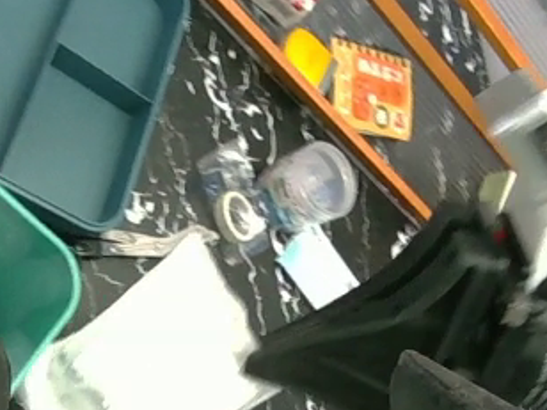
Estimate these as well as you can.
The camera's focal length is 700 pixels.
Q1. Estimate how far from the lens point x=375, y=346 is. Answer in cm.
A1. 30.4 cm or so.

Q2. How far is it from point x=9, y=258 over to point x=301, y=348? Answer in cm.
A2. Best guess: 14.2 cm.

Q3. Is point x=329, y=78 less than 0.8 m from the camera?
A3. Yes.

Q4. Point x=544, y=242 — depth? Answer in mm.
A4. 271 mm.

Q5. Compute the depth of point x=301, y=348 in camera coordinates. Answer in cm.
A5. I'd estimate 31.3 cm.

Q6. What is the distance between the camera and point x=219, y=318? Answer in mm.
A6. Point x=219, y=318 sits about 321 mm away.

